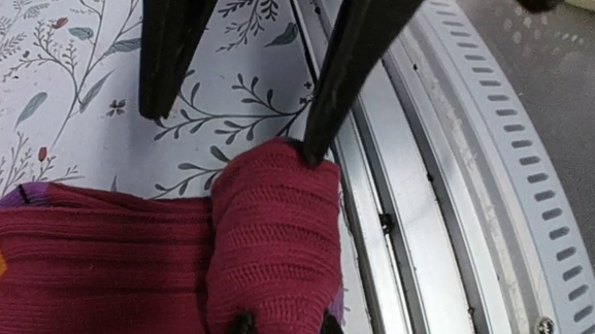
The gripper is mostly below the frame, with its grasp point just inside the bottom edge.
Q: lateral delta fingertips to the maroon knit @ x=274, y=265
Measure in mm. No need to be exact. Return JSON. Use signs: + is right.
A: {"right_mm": -3}
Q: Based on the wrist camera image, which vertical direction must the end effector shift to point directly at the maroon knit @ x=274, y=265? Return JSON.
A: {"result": "up"}
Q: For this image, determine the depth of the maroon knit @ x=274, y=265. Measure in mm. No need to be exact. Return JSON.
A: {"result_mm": 87}
